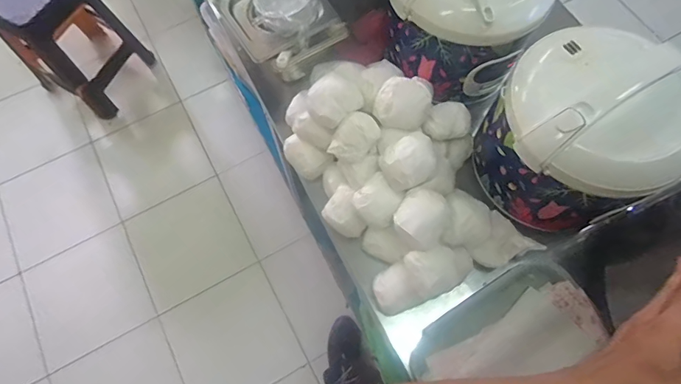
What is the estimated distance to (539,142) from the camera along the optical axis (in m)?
0.525

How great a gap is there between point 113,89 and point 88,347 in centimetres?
103.2

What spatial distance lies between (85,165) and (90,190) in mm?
124

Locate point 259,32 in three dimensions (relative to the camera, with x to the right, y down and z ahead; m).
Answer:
(-0.146, -0.286, 0.745)

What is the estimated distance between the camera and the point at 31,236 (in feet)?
5.314

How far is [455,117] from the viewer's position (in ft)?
2.232

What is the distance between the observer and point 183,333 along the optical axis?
4.911ft

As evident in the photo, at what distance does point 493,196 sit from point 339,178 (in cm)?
25.5

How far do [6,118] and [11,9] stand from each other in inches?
26.19

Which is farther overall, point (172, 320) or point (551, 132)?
point (172, 320)

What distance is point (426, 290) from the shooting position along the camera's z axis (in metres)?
0.600

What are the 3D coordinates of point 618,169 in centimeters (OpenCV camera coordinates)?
(33.9, -2.7, 50.6)

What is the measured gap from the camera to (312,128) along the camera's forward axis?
68.3cm

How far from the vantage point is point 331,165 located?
27.96 inches

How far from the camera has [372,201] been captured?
2.069 ft

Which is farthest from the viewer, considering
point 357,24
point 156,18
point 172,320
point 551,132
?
point 156,18

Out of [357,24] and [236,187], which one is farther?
[236,187]

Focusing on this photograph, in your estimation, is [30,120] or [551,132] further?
[30,120]

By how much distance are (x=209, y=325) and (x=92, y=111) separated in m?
1.040

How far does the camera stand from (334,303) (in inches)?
60.13

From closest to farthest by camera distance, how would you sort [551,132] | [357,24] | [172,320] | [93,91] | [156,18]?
[551,132] → [357,24] → [172,320] → [93,91] → [156,18]

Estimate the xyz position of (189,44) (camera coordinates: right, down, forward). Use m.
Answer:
(-0.695, -0.675, 1.907)

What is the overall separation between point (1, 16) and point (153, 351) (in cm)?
124.5
